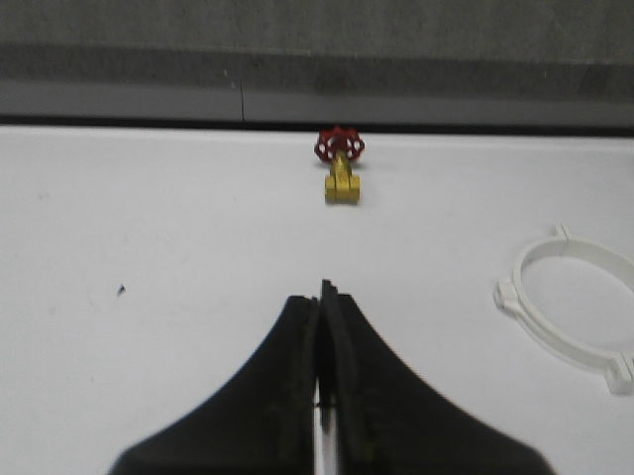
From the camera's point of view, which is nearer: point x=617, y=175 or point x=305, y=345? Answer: Point x=305, y=345.
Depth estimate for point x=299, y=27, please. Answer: 0.519 metres.
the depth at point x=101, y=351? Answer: 0.356 metres.
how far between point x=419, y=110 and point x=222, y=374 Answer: 0.368 metres.
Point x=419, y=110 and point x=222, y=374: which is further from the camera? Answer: Point x=419, y=110.
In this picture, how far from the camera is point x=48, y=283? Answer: 0.398 metres.
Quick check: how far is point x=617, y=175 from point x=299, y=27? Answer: 0.381 metres.
